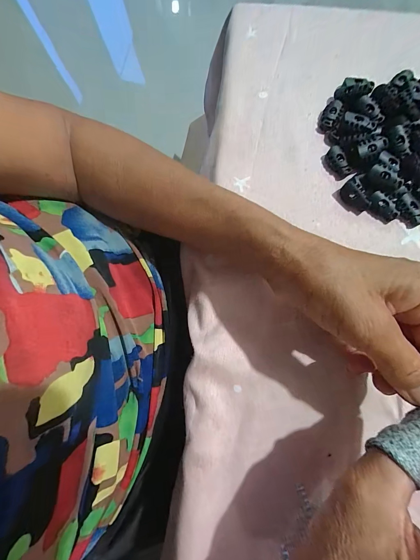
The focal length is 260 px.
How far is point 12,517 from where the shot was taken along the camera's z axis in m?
0.107

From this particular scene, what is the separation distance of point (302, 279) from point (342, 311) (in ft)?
0.087

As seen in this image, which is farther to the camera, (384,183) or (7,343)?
(384,183)

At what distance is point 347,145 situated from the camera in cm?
23.4

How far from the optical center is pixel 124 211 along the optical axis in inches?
8.82

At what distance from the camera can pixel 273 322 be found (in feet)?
0.698

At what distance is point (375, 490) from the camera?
4.90 inches

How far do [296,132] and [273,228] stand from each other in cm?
15.5

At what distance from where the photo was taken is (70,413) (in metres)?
0.135

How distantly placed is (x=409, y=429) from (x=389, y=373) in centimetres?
2.9

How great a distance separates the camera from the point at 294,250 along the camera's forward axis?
0.508 ft

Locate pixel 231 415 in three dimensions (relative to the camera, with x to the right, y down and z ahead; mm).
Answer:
(17, 103, 200)

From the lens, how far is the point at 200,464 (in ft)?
0.638

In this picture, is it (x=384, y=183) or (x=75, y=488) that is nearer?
(x=75, y=488)

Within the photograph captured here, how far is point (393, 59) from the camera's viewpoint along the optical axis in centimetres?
25.9

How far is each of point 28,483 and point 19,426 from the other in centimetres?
2.7

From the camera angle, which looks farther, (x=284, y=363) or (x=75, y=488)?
(x=284, y=363)

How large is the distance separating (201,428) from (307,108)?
0.304 meters

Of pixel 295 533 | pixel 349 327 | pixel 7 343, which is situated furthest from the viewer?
pixel 295 533

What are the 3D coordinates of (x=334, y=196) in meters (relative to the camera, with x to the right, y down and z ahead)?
(0.113, -0.076, 0.238)

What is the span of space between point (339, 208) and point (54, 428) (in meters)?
0.259

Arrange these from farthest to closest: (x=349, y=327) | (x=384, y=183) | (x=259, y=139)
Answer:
(x=259, y=139)
(x=384, y=183)
(x=349, y=327)

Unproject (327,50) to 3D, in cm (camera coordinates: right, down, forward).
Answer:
(11.7, -23.0, 26.2)
